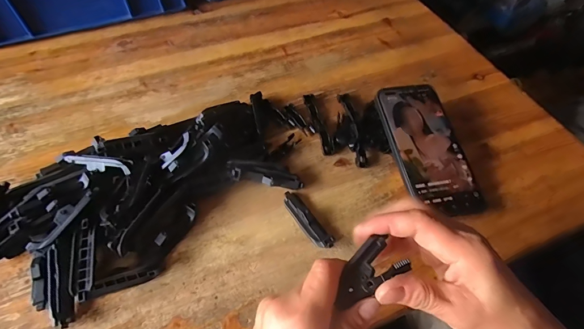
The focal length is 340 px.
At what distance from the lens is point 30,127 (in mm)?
416

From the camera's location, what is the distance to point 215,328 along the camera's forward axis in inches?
11.31

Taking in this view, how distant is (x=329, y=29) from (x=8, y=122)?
466mm

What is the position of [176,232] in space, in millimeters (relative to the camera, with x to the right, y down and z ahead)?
(-113, 66, 330)

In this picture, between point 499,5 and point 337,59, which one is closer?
point 337,59

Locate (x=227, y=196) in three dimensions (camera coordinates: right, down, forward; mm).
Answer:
(-70, 34, 365)

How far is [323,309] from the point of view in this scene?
8.05 inches

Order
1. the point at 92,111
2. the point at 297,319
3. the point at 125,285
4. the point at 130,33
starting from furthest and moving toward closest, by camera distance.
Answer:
1. the point at 130,33
2. the point at 92,111
3. the point at 125,285
4. the point at 297,319

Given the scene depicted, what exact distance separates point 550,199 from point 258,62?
405 millimetres

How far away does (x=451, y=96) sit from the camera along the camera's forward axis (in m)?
0.483

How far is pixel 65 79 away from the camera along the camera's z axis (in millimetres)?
471

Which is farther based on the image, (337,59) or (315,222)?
(337,59)

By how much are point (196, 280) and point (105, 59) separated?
37.0 centimetres

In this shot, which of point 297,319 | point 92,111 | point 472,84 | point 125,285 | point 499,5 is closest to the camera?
point 297,319

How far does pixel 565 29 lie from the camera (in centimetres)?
128.3

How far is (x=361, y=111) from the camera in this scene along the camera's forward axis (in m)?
0.439

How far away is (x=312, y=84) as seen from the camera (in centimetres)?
48.0

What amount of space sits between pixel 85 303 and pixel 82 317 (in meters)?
0.011

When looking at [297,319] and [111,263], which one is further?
[111,263]

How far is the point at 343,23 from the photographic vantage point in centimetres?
57.3

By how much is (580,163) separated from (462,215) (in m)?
0.186

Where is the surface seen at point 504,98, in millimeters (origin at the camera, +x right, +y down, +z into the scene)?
(296, -91, 471)

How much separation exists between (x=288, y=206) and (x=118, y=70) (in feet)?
1.081
